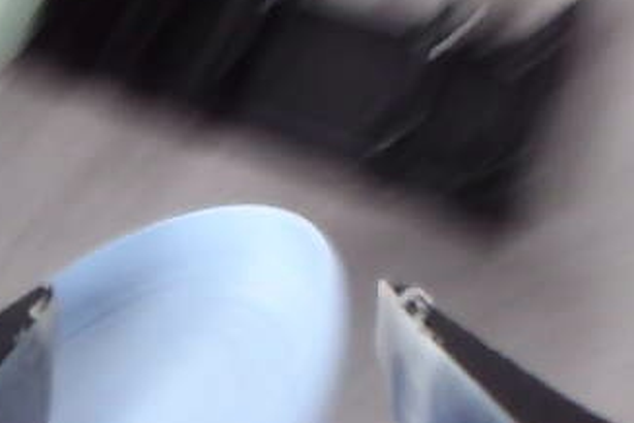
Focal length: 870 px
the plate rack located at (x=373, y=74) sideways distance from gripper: right 8.4 centimetres
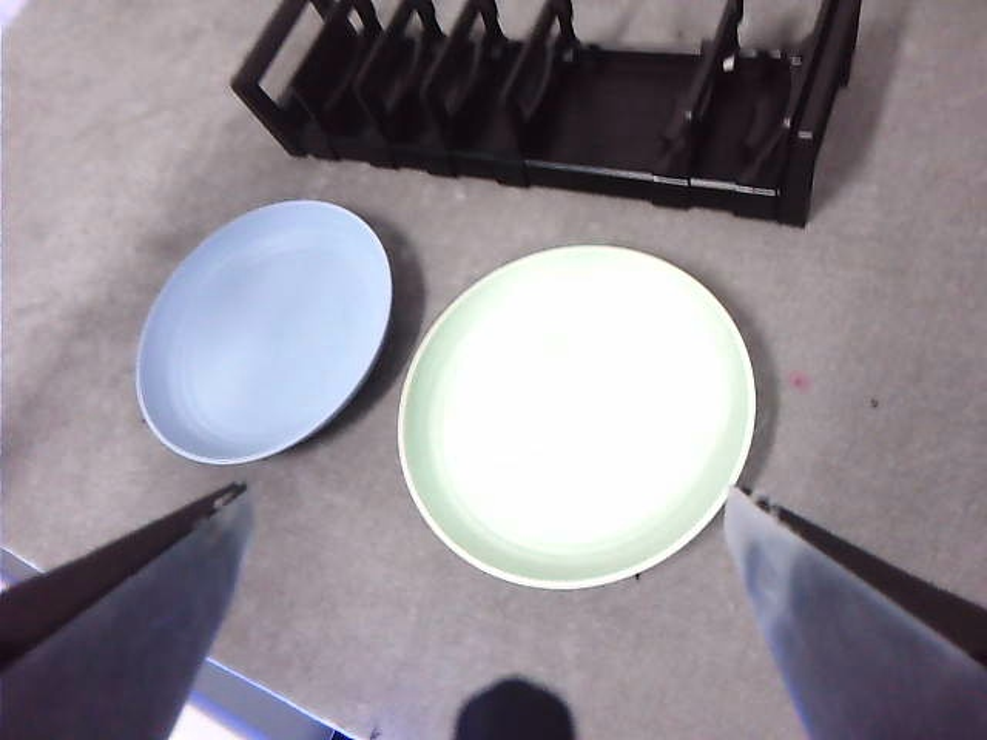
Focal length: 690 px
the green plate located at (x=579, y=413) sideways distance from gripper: right 4.3 centimetres
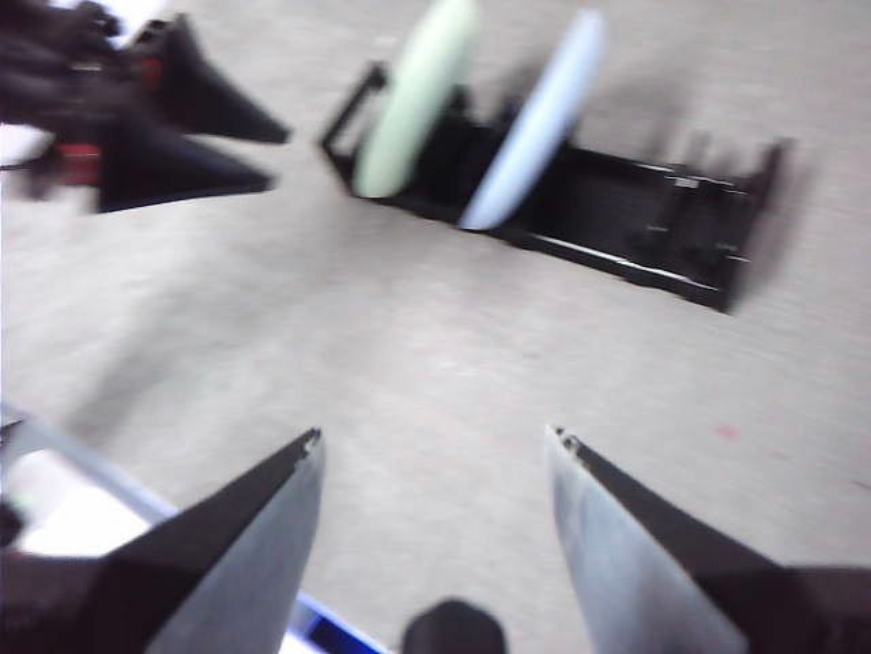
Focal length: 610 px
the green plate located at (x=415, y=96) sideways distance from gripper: left 2.2 centimetres
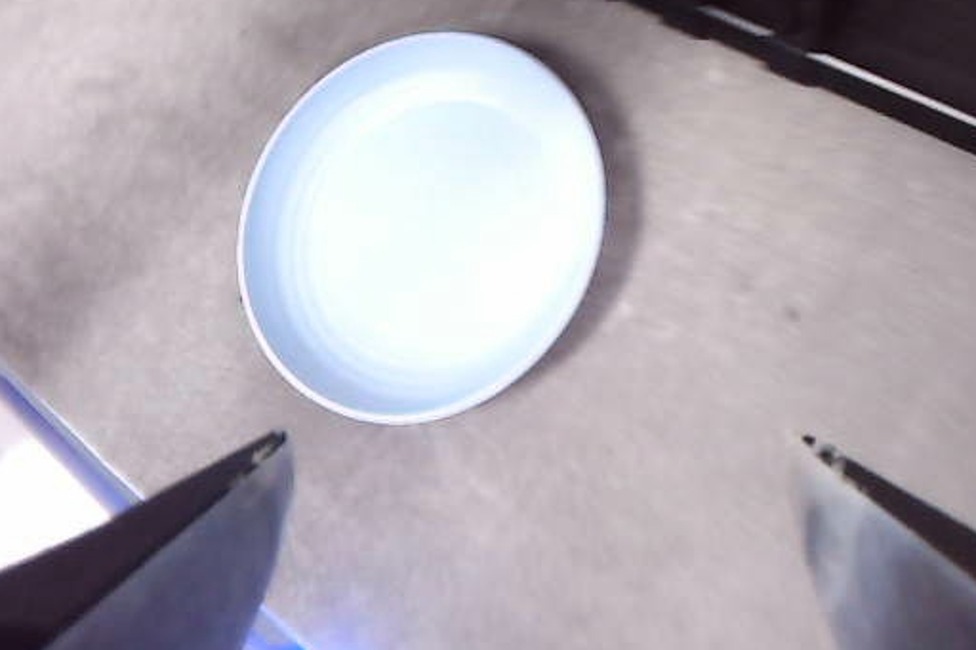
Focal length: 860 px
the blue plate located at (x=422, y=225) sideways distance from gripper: left 6.8 centimetres
